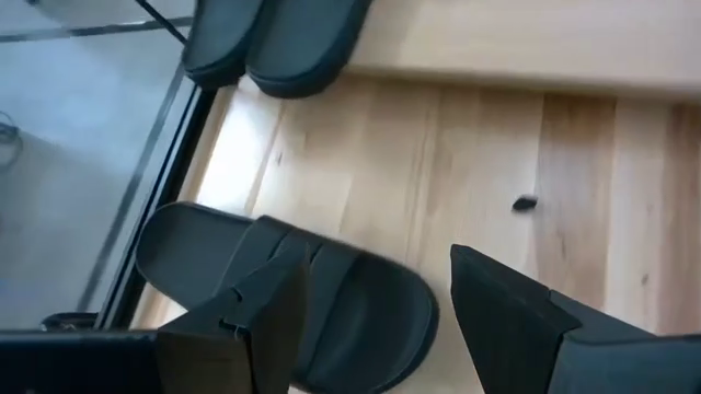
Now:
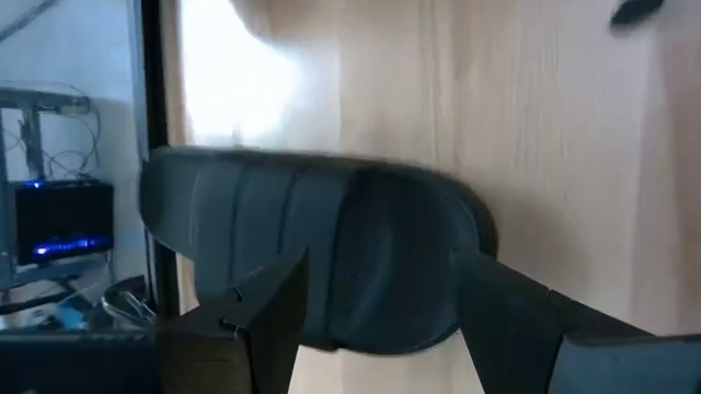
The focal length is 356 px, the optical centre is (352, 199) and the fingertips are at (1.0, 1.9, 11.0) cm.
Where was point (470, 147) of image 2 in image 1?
[428, 257]
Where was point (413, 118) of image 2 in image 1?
[395, 230]
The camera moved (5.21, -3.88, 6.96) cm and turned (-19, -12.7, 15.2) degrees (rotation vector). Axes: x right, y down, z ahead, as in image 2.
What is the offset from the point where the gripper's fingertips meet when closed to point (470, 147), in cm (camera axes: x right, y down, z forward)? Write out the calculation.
Same point in image 1: (428, 257)
Lens distortion: small
Corrected for the turn = (428, 257) rotated by (19, 12.7, -15.2) degrees = (515, 103)
Disparity in x = 515 - 470 = 45 px
Pixels from centre = 515 - 352 = 163 px
Depth = (focal length * move right - pixels from centre * move ahead) / disparity = (356 * 5.21 - 163 * 6.96) / 45 = (1854.76 - 1134.48) / 45 = 720.28 / 45 = 16.0 cm
Right of the camera = (x - centre x) * depth / focal length = (470 - 352) * 16.0 / 356 = 5.3 cm
Down from the camera = (y - centre y) * depth / focal length = (147 - 199) * 16.0 / 356 = -2.3 cm
From the fingertips = (right, down, depth) - fingertips = (5.3, -2.3, 16.0) - (1.0, 1.9, 11.0) = (4.3, -4.2, 5.0) cm
Between the fingers? no
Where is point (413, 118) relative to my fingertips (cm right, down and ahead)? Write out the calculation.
Same point in image 1: (395, 230)
Lens distortion: small
Corrected for the turn = (395, 230) rotated by (19, 12.7, -15.2) degrees = (472, 84)
Disparity in x = 472 - 413 = 59 px
Pixels from centre = 472 - 352 = 120 px
Depth = (focal length * move right - pixels from centre * move ahead) / disparity = (356 * 5.21 - 120 * 6.96) / 59 = (1854.76 - 835.2) / 59 = 1019.56 / 59 = 17.3 cm
Right of the camera = (x - centre x) * depth / focal length = (413 - 352) * 17.3 / 356 = 3.0 cm
Down from the camera = (y - centre y) * depth / focal length = (118 - 199) * 17.3 / 356 = -3.9 cm
From the fingertips = (right, down, depth) - fingertips = (3.0, -3.9, 17.3) - (1.0, 1.9, 11.0) = (2.0, -5.8, 6.3) cm
Between the fingers? no
